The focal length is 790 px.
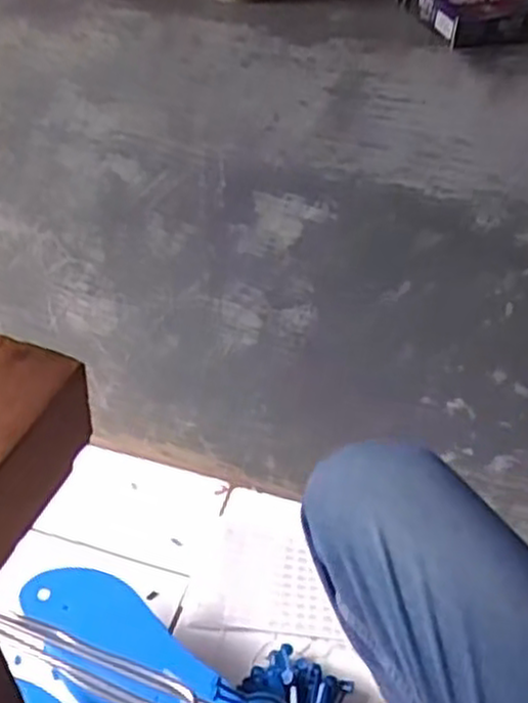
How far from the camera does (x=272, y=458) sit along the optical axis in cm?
88.6

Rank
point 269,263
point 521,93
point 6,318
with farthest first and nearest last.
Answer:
point 6,318 > point 269,263 > point 521,93

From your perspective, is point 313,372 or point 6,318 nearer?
point 313,372

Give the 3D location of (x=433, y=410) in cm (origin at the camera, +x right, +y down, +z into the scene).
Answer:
(16.1, 5.9, 77.4)

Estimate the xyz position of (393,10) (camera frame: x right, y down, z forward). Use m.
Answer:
(0.089, -0.238, 0.601)

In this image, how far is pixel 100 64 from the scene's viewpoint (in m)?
0.65

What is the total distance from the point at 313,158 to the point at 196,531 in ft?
1.44

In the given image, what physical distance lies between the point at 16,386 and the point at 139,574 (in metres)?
0.63

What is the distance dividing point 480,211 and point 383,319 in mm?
130

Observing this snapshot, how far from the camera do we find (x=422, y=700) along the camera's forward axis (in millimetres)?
479

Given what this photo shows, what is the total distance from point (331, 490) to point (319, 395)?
28.4 centimetres

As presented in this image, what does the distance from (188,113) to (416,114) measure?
178mm

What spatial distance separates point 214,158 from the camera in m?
0.68

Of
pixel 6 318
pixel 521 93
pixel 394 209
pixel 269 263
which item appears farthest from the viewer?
pixel 6 318

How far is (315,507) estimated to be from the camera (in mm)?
534

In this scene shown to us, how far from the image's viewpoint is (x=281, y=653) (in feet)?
2.45

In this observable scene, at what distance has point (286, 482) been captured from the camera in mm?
902

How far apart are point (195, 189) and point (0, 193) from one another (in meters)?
0.21

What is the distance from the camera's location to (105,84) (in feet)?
2.17

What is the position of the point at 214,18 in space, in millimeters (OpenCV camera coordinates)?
(-38, -241, 611)

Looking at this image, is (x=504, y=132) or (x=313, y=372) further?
(x=313, y=372)

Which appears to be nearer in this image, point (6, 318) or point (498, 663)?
point (498, 663)

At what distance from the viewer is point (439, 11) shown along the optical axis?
571 mm
